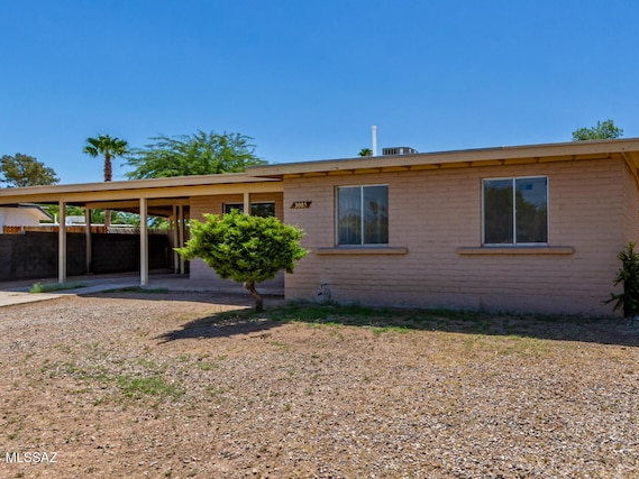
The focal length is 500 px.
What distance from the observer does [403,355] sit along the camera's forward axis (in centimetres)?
608

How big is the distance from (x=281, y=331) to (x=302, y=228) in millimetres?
3367

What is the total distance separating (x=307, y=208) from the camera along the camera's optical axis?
1049cm

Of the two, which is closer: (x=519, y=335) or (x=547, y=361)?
(x=547, y=361)

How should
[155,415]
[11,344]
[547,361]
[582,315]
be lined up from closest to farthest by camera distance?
[155,415] < [547,361] < [11,344] < [582,315]

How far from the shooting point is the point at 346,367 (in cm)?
559

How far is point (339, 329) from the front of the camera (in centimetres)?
773

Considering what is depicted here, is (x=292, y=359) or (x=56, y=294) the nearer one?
(x=292, y=359)

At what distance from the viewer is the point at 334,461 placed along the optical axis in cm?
332

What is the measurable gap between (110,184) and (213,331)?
8.10 metres

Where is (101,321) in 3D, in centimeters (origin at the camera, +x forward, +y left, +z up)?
(878, 381, -144)

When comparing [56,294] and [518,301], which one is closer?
[518,301]

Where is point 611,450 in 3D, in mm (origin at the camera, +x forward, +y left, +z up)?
(3357, -1958, -1416)

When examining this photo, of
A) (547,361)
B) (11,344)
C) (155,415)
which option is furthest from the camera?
(11,344)

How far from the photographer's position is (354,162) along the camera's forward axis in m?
9.60

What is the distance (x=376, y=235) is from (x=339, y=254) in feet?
2.76

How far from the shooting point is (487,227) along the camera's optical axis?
9160 millimetres

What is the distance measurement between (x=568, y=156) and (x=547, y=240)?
1.46 meters

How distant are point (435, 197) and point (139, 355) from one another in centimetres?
588

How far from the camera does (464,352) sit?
6162 mm

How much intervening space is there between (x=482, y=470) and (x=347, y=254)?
7.07 metres

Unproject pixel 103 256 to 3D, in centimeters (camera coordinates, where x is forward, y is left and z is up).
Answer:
(2018, 868, -68)

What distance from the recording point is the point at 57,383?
17.2ft
